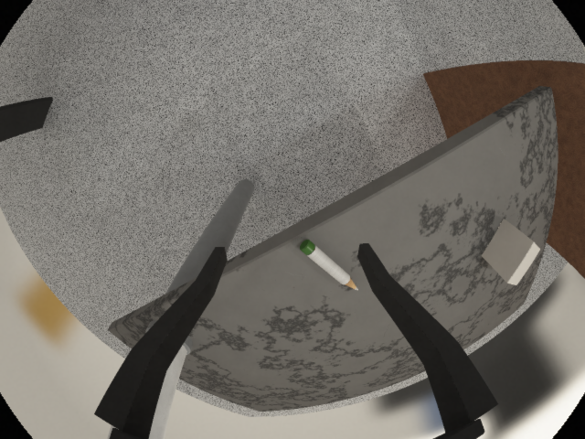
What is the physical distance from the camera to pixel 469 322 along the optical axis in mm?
318

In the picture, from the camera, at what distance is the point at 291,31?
66.7 centimetres

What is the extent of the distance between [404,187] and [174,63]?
3.640 feet

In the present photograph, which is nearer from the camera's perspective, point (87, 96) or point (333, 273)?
point (333, 273)

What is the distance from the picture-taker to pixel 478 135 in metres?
0.151

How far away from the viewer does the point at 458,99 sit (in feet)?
2.000

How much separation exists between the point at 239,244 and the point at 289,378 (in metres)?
0.865

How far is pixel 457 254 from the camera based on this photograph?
221 millimetres

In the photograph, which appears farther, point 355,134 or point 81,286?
point 81,286

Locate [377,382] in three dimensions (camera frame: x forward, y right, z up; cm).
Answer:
(42.9, 23.4, -45.1)

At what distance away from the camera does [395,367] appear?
0.380 meters

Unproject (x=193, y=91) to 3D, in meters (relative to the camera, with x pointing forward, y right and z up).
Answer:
(0.782, -0.460, 0.591)

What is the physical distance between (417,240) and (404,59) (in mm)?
1008

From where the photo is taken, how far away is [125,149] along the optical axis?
2.887 feet

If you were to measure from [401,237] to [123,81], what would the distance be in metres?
1.365

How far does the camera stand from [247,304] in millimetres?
249

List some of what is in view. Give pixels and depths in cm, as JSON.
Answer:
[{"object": "marker", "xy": [326, 263], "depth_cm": 20.3}, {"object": "block", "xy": [510, 252], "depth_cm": 17.3}]

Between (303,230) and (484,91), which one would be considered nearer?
(303,230)
